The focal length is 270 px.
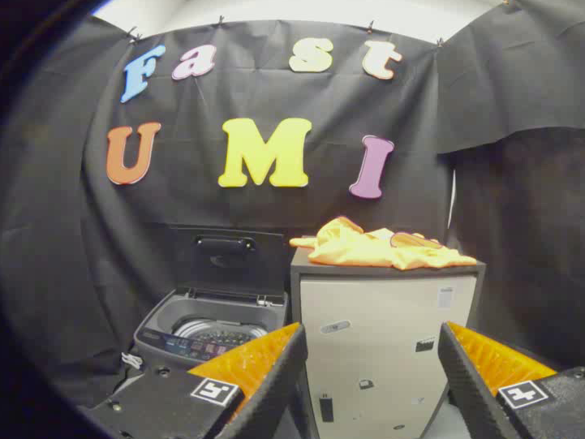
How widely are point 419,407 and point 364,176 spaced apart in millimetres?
970

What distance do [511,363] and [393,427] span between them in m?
0.739

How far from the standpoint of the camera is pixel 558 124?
377mm

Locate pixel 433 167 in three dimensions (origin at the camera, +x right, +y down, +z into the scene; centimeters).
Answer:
(58.0, -26.4, 99.0)

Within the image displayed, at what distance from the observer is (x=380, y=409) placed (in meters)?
0.471

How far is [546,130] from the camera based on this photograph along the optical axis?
1.482ft

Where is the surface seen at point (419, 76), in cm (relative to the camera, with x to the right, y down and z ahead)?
(52.0, -78.9, 97.8)

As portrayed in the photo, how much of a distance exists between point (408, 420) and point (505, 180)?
0.930 meters

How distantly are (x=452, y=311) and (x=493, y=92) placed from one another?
83.6 cm

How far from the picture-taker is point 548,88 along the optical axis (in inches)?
14.95

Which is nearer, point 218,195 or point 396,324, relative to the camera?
point 396,324

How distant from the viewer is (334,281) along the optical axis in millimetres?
438

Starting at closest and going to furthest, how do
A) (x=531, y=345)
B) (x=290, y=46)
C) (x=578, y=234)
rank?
(x=578, y=234) → (x=531, y=345) → (x=290, y=46)

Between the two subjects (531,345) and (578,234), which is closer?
(578,234)

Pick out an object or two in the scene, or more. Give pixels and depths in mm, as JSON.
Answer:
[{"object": "square black-and-white marker", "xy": [215, 391], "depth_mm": 75}, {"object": "pale cabinet", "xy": [380, 360], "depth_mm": 451}, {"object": "washing machine", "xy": [210, 332], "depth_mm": 662}]

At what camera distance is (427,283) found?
424mm

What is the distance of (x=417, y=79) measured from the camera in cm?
97.9

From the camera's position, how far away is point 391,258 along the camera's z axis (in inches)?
17.10
